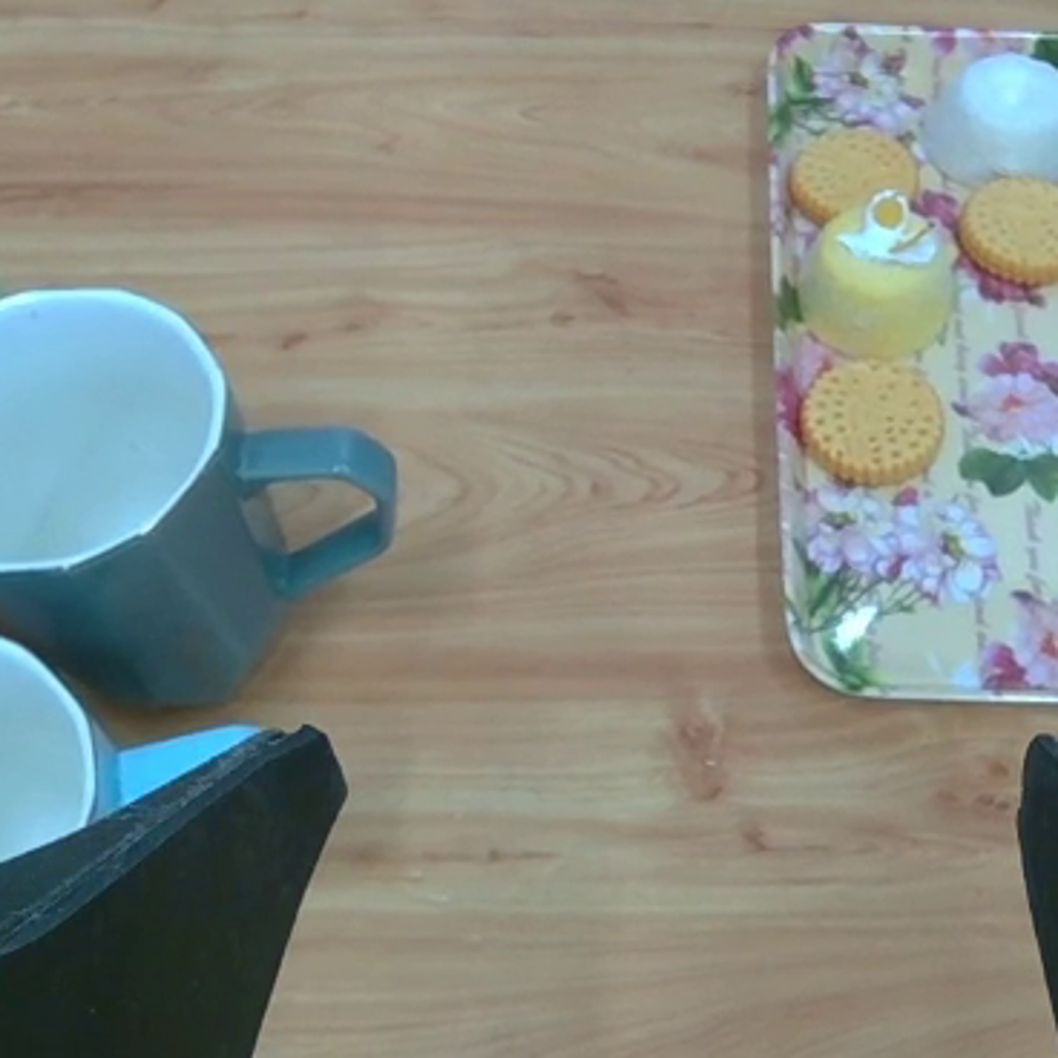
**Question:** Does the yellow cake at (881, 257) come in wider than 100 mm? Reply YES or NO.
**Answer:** NO

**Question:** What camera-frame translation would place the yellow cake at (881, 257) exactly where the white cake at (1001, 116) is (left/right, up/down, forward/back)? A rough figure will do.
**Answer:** 52 mm to the right, 65 mm up, 41 mm forward

